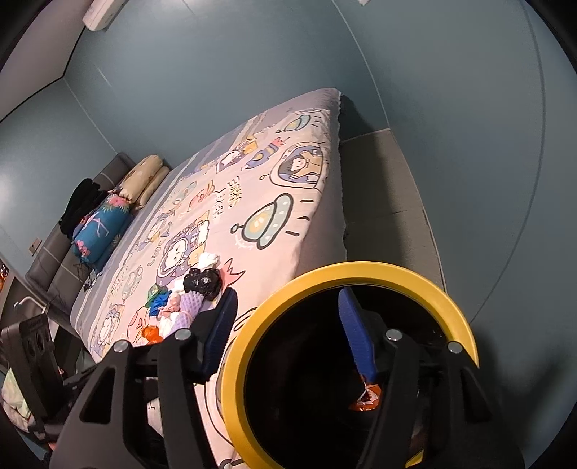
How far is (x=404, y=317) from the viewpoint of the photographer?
0.715 feet

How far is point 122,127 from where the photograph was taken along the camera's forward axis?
171.0cm

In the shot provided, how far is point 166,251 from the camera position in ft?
2.403

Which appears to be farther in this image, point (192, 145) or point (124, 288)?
point (192, 145)

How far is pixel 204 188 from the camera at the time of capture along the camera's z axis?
0.929 m

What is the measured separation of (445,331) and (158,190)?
2.072m

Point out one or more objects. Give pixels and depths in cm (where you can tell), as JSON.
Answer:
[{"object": "narrow grey floor strip", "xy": [382, 201], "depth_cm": 100.5}, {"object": "orange snack wrapper", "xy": [365, 396]}, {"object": "cartoon space sheet", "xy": [252, 188], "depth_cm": 65.8}, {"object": "black bag", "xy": [202, 281], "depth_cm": 42.8}]

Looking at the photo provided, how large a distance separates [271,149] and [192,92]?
1271mm

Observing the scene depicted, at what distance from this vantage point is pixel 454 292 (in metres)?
0.502

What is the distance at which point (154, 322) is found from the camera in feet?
1.580

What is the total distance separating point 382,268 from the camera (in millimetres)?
221

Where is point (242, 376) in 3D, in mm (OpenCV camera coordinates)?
(-55, 171, 223)

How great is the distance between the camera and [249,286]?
40.1 centimetres

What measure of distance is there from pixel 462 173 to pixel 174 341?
0.477 metres

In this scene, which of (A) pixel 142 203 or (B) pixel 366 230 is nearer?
(B) pixel 366 230

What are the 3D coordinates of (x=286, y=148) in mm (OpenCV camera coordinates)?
(-5, -298, 730)

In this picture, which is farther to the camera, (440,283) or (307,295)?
(440,283)

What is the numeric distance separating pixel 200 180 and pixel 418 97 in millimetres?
1022
